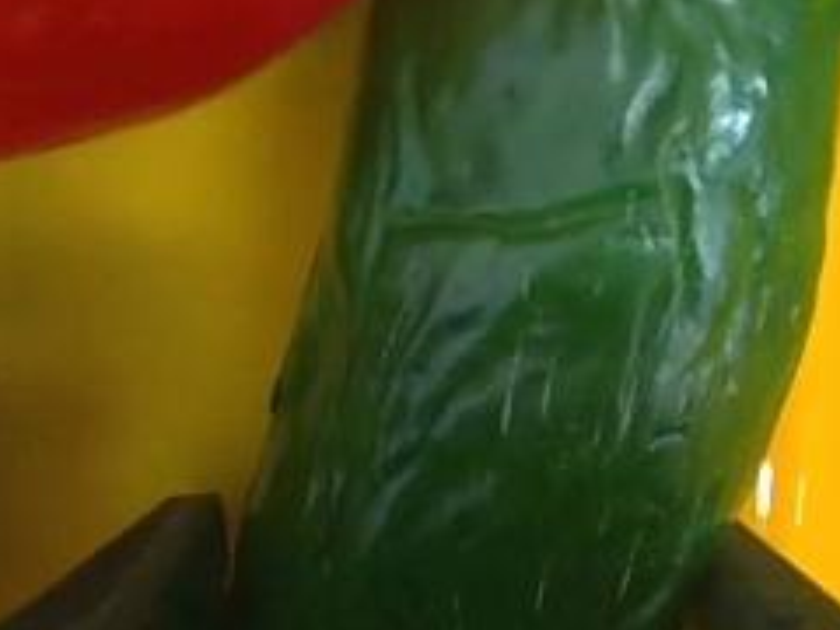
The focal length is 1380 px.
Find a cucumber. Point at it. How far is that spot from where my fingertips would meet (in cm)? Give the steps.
Where the fingertips would meet: pixel (446, 536), depth ≈ 14.9 cm
Cucumber: pixel (558, 397), depth ≈ 10.2 cm
Forward = object depth - fingertip depth = 10.2 - 14.9 = -4.7 cm
Right of the fingertips ≈ 0.9 cm
Down from the fingertips ≈ -1.6 cm
Straight-line distance = sqrt(forward^2 + right^2 + down^2) = sqrt((-4.7)^2 + 0.9^2 + (-1.6)^2) = 5.0 cm
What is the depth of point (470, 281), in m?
0.10
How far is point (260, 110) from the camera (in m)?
0.14
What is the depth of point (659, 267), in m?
0.10
